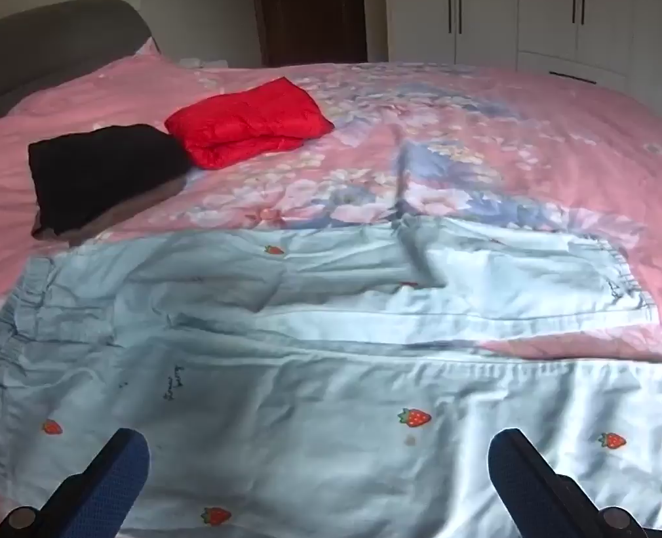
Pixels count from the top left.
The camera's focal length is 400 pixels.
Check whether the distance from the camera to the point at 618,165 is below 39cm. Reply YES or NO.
NO
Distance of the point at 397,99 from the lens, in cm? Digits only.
85.0
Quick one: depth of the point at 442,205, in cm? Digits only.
46.2
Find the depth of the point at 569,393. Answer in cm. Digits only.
24.1
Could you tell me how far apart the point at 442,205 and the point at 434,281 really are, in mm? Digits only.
158
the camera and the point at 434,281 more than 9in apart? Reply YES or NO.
YES
